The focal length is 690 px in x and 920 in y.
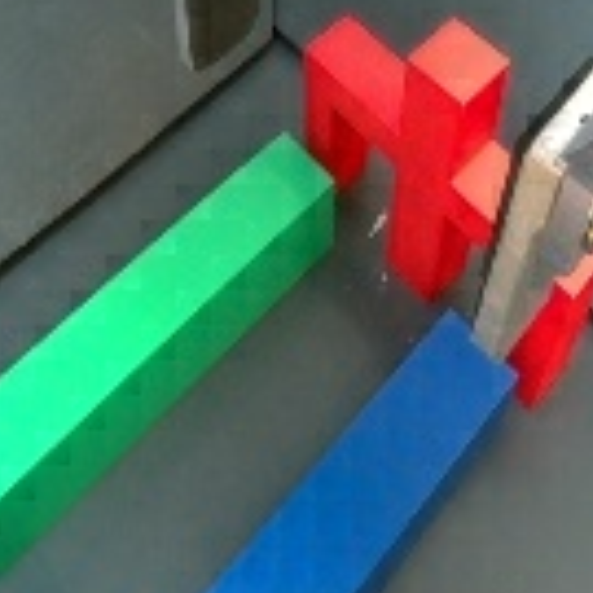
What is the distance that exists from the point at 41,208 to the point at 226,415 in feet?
0.436

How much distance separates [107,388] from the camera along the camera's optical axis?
284mm

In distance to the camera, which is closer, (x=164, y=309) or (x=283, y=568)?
(x=283, y=568)

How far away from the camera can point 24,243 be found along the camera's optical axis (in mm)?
358

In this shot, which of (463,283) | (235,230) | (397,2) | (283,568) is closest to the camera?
(283,568)

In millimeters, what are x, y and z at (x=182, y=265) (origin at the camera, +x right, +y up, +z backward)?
(-52, 10, -313)

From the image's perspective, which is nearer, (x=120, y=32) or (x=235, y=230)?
(x=235, y=230)

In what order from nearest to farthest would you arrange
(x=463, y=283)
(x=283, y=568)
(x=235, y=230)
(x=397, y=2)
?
(x=283, y=568)
(x=235, y=230)
(x=463, y=283)
(x=397, y=2)

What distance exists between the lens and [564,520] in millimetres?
295

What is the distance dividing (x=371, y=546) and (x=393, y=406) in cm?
4.6

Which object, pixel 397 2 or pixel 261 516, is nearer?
pixel 261 516

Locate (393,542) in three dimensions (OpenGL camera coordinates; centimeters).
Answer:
(3.6, -6.8, -25.4)

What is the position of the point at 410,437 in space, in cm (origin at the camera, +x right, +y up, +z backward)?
(4.5, -4.2, -27.2)

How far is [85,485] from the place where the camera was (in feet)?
0.987

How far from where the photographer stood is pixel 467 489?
0.302 m

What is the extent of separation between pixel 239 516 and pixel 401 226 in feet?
0.423

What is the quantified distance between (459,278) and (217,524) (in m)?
0.154

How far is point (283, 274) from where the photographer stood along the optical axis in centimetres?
34.2

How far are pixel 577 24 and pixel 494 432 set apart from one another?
15.1cm

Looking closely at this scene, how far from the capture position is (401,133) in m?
0.304

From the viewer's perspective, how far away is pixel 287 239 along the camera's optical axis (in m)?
0.329

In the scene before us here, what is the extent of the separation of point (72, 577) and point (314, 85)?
203 mm

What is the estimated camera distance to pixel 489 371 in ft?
0.935
